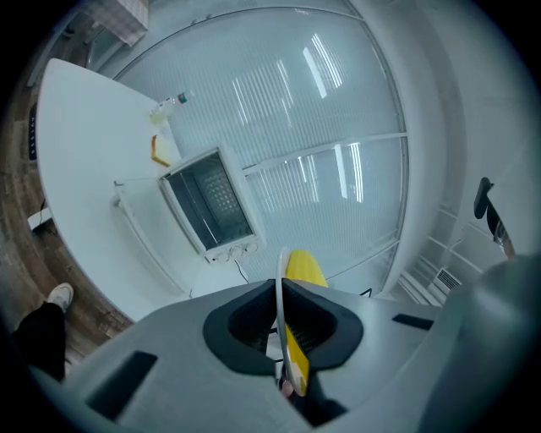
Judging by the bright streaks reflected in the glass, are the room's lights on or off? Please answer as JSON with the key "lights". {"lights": "on"}
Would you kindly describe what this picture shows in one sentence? A wide fisheye view from a gripper shows a white table with a white-framed appliance and a few small items on it, beside large glass panels, with part of a person visible at the lower left.
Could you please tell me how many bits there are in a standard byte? A standard byte has eight bits.
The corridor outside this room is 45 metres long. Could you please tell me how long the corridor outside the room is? The corridor is 45 metres long.
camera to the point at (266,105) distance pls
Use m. 0.519
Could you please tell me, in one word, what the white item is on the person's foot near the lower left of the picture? Shoe
